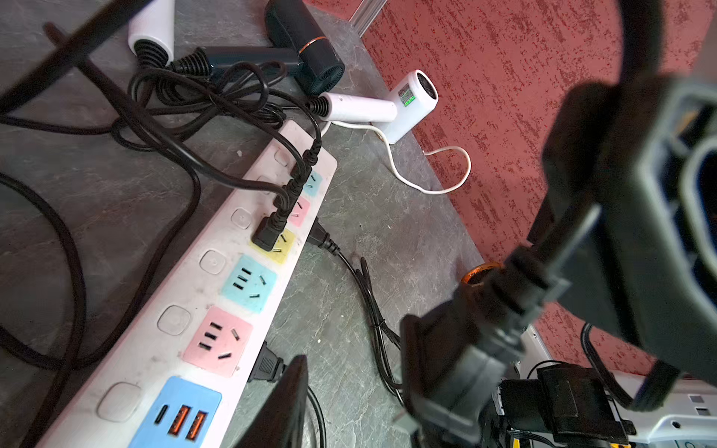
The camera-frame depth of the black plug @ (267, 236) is 21.4 cm.
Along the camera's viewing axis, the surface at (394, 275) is 36.5 cm out.
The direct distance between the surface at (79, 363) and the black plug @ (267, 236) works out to 12.7 cm.
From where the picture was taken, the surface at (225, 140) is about 26.6 cm away.
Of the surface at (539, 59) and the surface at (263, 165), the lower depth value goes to the surface at (263, 165).
